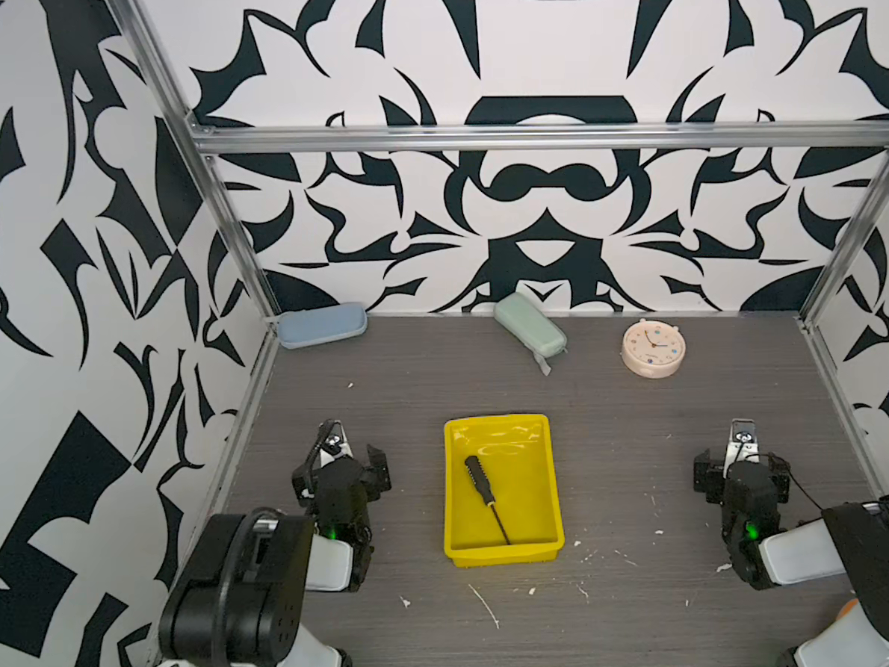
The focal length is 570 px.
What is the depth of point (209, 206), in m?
1.029
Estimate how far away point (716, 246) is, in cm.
115.2
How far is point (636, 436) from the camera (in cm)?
104.0
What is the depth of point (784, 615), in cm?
83.2
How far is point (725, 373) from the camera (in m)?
1.146
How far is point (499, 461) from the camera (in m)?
1.016
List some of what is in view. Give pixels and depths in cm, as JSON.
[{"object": "black yellow screwdriver", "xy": [476, 474], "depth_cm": 96.2}, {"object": "pink round clock", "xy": [651, 349], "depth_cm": 114.3}, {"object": "green glasses case", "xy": [544, 341], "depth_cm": 115.4}, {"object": "yellow plastic bin", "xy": [513, 453], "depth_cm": 103.1}]
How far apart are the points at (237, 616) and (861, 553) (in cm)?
53.3
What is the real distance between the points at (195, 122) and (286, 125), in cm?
14.4
